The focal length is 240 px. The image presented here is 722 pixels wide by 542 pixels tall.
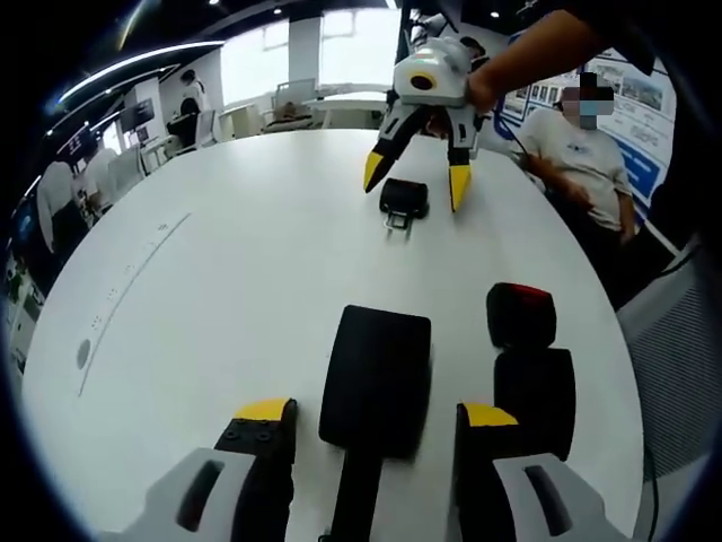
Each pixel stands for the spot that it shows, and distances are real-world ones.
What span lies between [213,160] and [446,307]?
61.2 cm

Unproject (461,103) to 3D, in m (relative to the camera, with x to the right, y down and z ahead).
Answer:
(0.098, -0.204, 0.186)

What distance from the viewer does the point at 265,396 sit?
0.410 ft

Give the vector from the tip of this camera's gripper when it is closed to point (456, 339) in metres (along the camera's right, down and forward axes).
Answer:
(0.055, -0.025, 0.040)

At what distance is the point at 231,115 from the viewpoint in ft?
8.895

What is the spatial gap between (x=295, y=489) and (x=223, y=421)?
6.0cm

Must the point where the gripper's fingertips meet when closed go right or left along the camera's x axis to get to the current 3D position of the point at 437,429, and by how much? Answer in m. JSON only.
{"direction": "right", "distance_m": 0.034}

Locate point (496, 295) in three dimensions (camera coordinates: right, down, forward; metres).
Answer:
(0.088, 0.003, 0.152)

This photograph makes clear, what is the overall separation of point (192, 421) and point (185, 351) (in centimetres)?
5.6

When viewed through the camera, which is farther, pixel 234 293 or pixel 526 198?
pixel 526 198

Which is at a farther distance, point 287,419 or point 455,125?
point 455,125

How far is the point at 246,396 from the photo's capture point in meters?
0.123

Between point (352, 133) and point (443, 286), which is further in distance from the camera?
point (352, 133)

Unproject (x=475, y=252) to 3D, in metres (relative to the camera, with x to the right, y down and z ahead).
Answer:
(0.102, -0.038, 0.216)

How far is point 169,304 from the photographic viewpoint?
0.163m

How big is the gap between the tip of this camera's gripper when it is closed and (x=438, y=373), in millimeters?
46

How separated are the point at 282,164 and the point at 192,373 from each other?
0.365 meters

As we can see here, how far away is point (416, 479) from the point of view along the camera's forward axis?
0.320 feet

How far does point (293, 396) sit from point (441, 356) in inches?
3.79

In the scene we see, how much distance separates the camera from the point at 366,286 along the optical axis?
7.21 inches

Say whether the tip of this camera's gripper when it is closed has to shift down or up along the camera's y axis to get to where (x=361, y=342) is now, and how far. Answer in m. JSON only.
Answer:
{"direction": "up", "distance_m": 0.033}

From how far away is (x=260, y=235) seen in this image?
223mm

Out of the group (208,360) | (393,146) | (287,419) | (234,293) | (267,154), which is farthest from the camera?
(267,154)

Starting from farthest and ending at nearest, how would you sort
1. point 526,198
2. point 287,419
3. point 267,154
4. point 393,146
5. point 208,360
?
point 267,154, point 526,198, point 393,146, point 208,360, point 287,419

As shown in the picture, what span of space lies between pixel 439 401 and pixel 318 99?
2.151m

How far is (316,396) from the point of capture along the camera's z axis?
12.8cm

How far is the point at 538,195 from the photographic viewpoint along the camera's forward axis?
340 mm
